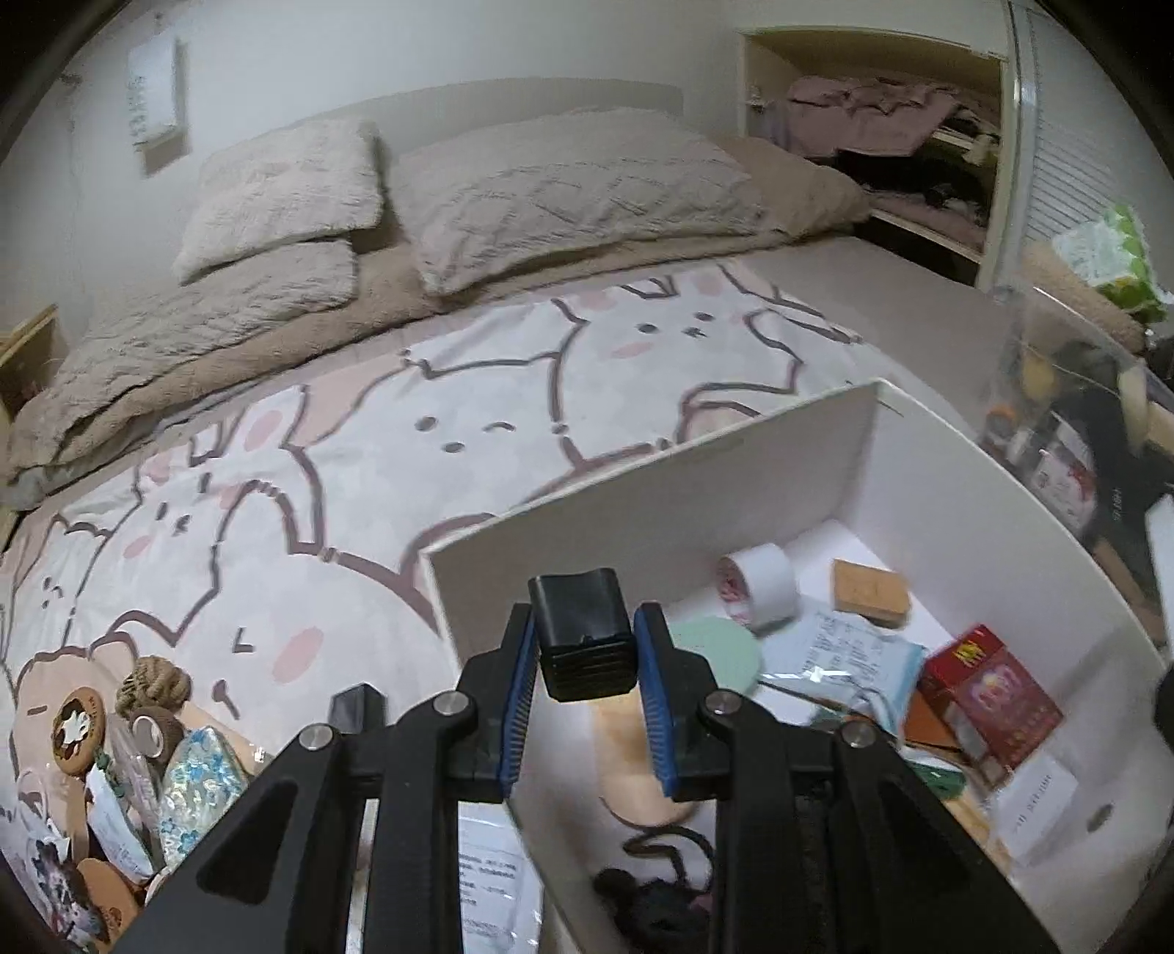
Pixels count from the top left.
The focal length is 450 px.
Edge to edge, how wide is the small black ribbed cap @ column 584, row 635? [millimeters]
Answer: Around 24 mm, I'd say.
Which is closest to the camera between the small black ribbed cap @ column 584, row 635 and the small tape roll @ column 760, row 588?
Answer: The small black ribbed cap sits closer.
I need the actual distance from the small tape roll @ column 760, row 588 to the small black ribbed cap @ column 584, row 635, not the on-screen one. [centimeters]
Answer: Around 14.0 cm, point to point.
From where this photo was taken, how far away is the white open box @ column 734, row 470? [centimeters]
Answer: It's roughly 20.1 cm from the lens.
